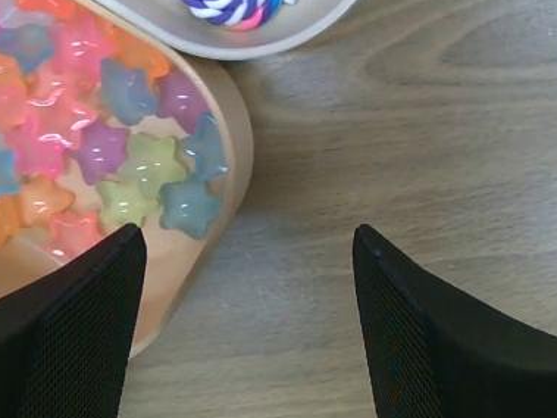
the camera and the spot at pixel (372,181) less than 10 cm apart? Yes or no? no
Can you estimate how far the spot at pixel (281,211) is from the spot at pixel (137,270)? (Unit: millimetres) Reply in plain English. The distance of the spot at pixel (137,270) from the spot at pixel (281,211) is about 65 mm.
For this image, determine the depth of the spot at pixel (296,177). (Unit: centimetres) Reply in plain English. The spot at pixel (296,177) is at a depth of 19 cm.
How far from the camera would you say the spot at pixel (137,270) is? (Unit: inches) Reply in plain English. The spot at pixel (137,270) appears at a camera distance of 6 in.
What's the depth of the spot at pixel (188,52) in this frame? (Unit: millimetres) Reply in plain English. In this image, the depth of the spot at pixel (188,52) is roughly 147 mm.
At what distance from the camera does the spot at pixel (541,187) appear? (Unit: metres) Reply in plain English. From where the picture was taken, the spot at pixel (541,187) is about 0.18 m away.
